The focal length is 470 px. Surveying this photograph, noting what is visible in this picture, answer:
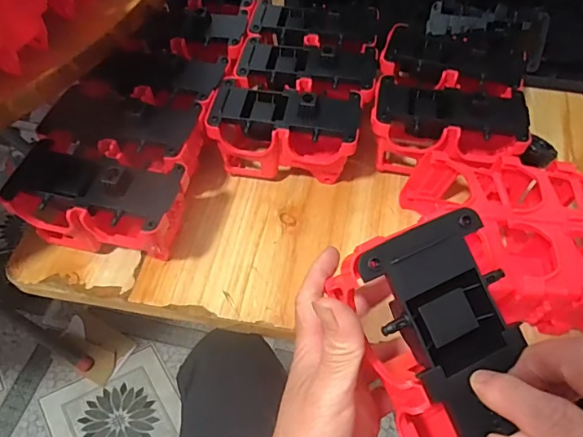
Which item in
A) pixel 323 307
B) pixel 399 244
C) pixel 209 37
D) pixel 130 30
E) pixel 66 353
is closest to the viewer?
pixel 323 307

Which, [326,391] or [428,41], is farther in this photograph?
[428,41]

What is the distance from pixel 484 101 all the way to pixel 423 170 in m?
0.088

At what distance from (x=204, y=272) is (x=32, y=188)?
174mm

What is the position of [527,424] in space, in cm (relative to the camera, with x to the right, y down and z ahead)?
(9.8, 8.5, 19.5)

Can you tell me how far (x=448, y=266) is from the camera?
0.248 m

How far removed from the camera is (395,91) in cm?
50.1

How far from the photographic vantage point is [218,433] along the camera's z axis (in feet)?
1.596

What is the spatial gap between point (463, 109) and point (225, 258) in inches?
11.00

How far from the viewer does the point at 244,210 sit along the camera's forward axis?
509 mm

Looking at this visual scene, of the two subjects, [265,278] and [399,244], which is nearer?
[399,244]

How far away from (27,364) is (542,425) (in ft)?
3.440

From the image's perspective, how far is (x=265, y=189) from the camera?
1.722 feet

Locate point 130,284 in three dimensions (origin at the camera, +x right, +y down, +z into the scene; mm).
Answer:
(-158, 65, 455)

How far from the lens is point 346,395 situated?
23.1 cm

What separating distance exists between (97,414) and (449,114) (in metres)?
0.862

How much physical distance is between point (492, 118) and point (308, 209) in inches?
8.02

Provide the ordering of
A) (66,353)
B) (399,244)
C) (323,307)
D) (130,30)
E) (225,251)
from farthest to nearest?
(66,353), (225,251), (130,30), (399,244), (323,307)

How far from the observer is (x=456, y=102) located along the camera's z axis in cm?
47.5

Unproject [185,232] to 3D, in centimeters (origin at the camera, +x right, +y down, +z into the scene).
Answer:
(-11.2, 1.5, 49.1)

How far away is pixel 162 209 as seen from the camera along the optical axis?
0.396m

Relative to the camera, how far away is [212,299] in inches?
17.60

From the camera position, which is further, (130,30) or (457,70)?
(457,70)
